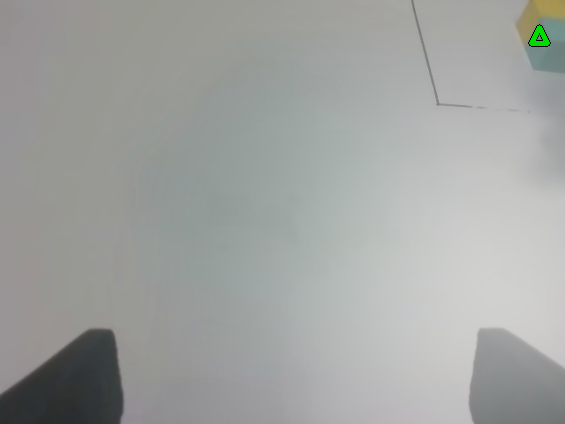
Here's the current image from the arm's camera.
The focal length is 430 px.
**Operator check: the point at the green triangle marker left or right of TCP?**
right

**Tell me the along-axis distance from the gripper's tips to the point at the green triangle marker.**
313 mm

